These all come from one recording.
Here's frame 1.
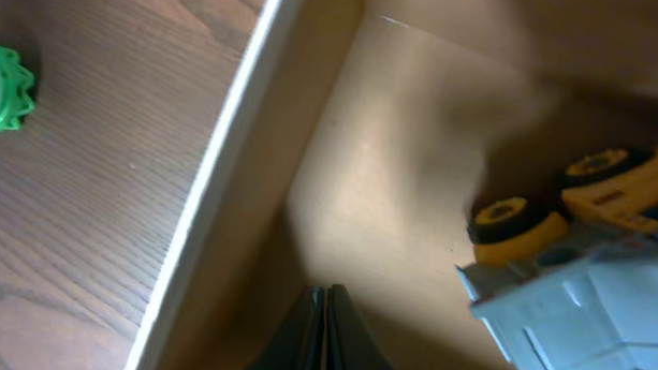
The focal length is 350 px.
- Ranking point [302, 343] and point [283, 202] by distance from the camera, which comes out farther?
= point [283, 202]
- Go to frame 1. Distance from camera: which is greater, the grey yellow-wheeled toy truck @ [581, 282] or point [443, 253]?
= point [443, 253]
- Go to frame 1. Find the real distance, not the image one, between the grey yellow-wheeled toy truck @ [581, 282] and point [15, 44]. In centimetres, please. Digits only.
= 28.7
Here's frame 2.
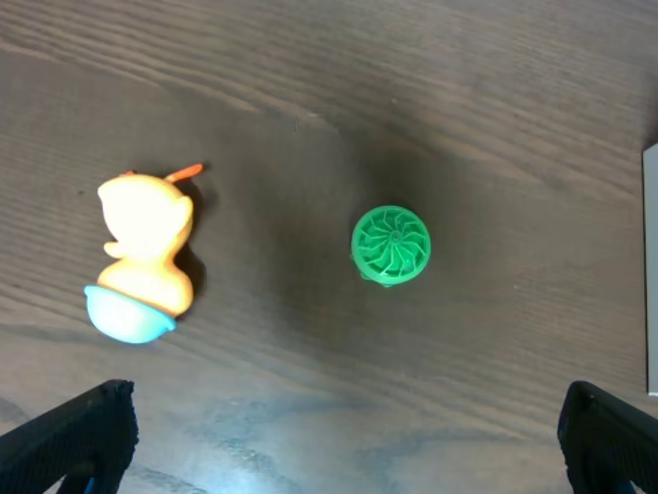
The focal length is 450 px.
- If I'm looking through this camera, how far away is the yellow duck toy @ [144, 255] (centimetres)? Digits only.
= 26.6
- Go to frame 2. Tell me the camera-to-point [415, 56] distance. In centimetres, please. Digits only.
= 35.4
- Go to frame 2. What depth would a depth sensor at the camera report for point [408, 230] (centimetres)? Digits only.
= 28.7
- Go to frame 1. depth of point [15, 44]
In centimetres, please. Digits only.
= 19.3
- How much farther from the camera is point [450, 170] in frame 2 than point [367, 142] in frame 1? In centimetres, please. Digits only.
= 15.4
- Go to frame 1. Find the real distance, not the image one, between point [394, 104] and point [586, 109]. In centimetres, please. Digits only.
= 8.7
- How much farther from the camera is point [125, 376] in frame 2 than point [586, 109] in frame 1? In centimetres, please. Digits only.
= 12.0
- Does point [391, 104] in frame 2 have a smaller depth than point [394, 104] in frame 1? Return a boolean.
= false
